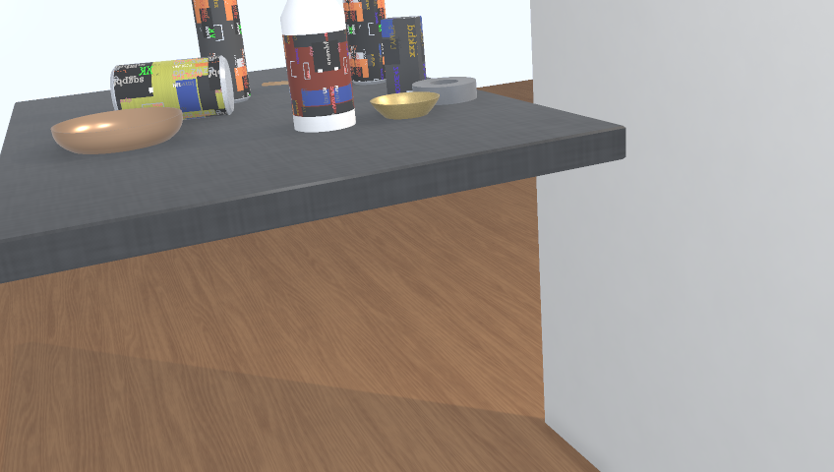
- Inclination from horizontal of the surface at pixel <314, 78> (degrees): 90
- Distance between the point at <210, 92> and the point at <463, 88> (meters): 0.273
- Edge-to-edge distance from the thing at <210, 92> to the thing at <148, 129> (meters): 0.008
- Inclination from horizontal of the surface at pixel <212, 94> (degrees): 82
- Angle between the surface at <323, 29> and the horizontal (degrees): 90
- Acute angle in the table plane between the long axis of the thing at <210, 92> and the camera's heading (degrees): 85
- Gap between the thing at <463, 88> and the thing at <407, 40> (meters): 0.004
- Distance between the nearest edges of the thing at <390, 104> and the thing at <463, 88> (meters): 0.015
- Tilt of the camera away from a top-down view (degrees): 71
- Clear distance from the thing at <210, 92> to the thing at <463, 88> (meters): 0.201
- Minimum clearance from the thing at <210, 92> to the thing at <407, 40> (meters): 0.176
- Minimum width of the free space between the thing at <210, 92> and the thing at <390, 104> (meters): 0.167
